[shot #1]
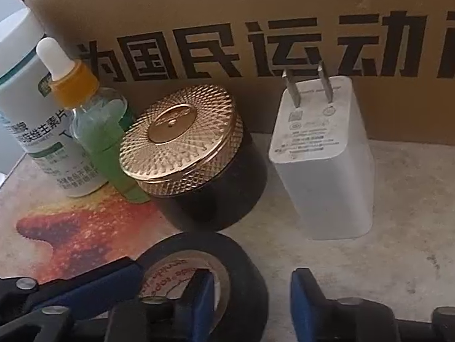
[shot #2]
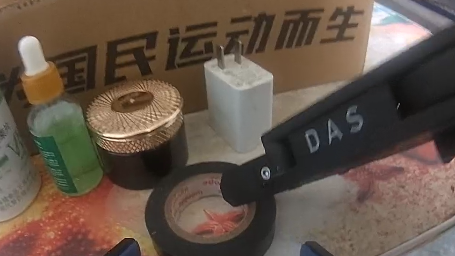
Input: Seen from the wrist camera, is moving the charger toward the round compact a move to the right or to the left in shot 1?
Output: Left
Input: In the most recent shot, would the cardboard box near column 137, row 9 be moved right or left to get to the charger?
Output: Right
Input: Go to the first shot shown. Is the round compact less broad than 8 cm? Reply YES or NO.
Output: YES
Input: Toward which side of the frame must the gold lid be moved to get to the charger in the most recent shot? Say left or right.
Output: Right
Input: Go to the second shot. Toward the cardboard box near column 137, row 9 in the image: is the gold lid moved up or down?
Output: Up
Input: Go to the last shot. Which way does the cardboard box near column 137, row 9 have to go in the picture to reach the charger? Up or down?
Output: Down
